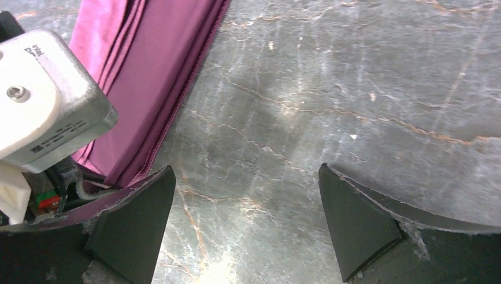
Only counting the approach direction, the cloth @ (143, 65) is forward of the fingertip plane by 11.7 cm.
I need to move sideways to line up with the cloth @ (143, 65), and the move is 9.4 cm left.
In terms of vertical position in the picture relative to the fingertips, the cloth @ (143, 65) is further up.
